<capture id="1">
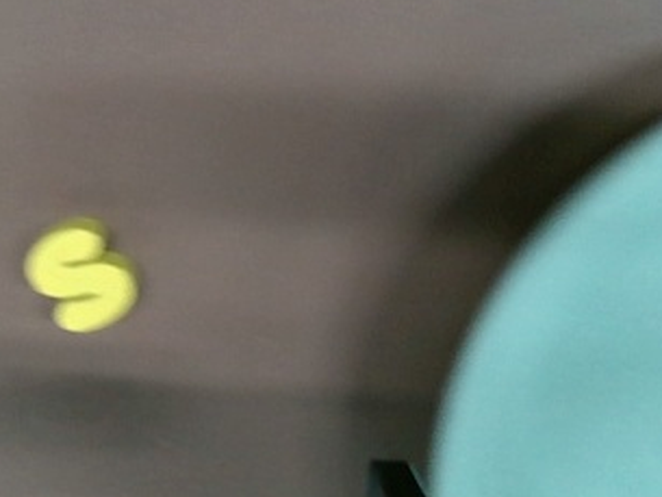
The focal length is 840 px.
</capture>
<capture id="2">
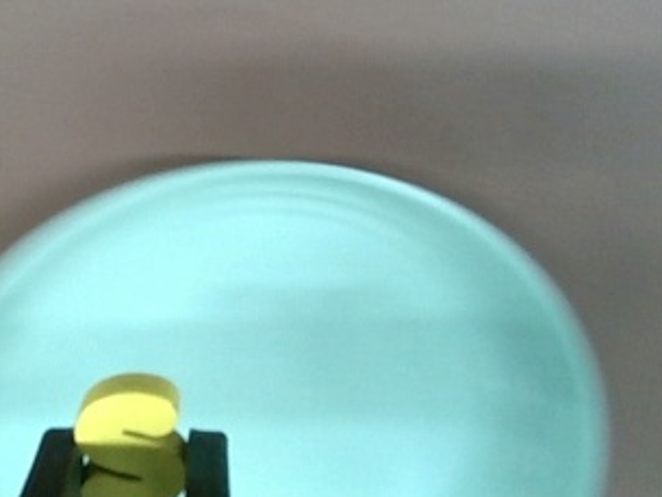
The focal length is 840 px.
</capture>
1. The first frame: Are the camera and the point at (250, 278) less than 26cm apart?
yes
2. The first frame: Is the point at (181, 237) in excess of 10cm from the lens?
yes
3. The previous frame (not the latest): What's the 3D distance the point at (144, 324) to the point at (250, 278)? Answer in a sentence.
It comes to 2.8cm.
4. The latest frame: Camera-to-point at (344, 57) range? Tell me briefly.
Depth: 23.1cm.
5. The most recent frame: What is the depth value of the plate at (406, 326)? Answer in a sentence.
It's 25.9cm away.
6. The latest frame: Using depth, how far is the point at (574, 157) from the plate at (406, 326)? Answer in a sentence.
I get 6.9cm.
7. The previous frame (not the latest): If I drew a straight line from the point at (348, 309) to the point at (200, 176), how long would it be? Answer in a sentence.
I'd say 4.9cm.
